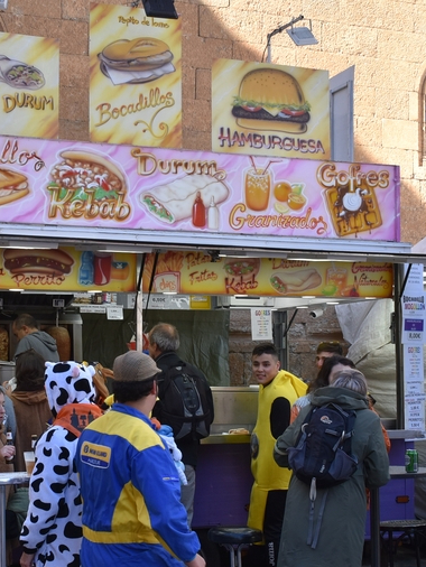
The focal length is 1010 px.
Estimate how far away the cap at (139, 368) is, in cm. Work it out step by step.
Opposite edges: (113, 373), (160, 370)
Actual size ≈ 21.3 cm
Size in pixels = √((160 - 113)² + (373 - 370)²) = 47 px
Depth = focal length · actual size / size in pixels = 1010 · 21.3 / 47 = 457.7 cm
